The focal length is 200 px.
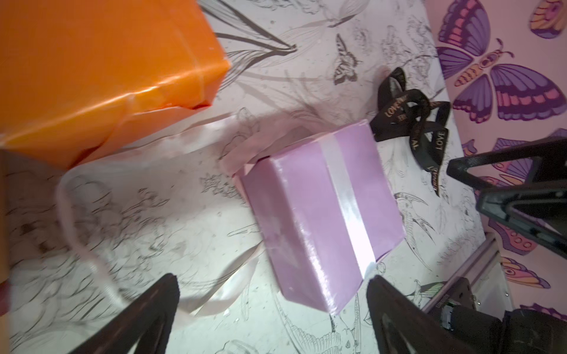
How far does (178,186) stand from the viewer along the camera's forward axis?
19.1 centimetres

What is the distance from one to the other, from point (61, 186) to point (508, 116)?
30.42 inches

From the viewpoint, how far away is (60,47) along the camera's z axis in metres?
0.102

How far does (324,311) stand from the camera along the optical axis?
162 millimetres

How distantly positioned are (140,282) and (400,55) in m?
0.561

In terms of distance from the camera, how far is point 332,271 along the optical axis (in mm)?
163

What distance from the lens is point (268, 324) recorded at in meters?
0.213

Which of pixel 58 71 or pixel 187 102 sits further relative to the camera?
pixel 187 102

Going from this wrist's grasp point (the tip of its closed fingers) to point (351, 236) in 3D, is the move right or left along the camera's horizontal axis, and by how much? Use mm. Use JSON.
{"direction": "right", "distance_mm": 70}

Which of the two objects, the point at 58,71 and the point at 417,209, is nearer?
the point at 58,71

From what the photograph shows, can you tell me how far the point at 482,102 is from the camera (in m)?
0.485

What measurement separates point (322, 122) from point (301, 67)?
0.261 ft

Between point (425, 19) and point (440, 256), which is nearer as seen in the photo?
point (440, 256)

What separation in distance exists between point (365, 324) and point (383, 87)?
360mm

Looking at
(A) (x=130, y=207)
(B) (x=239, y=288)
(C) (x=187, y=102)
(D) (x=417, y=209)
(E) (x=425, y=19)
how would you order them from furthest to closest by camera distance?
(E) (x=425, y=19), (D) (x=417, y=209), (B) (x=239, y=288), (A) (x=130, y=207), (C) (x=187, y=102)

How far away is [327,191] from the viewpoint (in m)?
0.172

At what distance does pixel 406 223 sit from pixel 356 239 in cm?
23.5

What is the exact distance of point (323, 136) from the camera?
17.9 cm

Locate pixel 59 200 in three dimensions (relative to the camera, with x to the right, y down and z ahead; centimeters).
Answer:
(-16.4, 1.9, 15.1)

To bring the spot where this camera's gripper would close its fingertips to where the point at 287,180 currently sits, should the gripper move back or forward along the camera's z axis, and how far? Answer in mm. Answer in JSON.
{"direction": "forward", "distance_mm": 60}

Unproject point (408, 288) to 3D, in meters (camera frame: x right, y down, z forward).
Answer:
(0.225, 0.180, 0.330)

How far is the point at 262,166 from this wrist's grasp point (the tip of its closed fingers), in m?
0.090

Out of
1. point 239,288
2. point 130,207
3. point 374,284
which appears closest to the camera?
point 374,284

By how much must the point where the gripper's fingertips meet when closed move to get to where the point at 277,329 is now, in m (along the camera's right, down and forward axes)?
(0.004, 0.110, 0.122)

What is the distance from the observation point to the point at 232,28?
241 millimetres

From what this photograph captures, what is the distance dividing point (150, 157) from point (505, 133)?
2.339 ft

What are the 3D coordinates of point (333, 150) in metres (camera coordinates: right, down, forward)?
(0.054, -0.020, 0.181)
